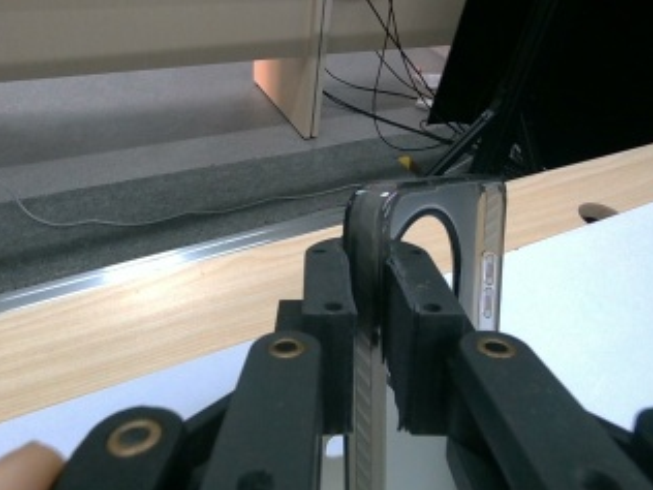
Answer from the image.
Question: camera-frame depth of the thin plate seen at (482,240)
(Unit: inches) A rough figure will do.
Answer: 6 in

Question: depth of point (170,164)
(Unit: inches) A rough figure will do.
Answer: 62 in

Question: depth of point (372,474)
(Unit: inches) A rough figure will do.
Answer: 5 in

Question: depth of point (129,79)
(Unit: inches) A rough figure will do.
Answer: 80 in

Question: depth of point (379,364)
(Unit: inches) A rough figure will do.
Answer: 4 in

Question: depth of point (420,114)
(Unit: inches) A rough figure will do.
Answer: 79 in

